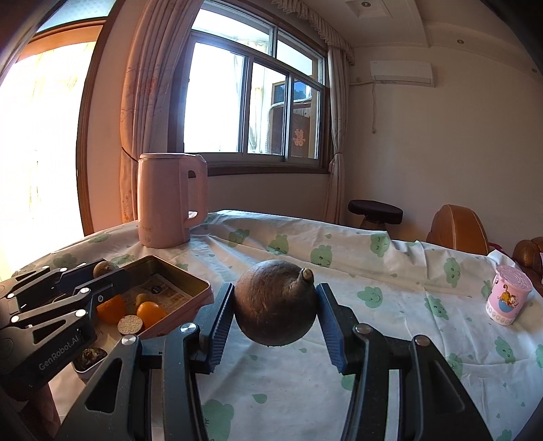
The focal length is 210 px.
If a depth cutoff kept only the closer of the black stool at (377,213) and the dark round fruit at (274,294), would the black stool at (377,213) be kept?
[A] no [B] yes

[A] no

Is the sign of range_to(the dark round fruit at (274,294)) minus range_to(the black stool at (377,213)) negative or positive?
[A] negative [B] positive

[A] negative

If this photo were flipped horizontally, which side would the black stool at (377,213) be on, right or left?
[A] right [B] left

[B] left

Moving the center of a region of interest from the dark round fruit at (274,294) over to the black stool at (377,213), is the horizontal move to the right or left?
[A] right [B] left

[A] right

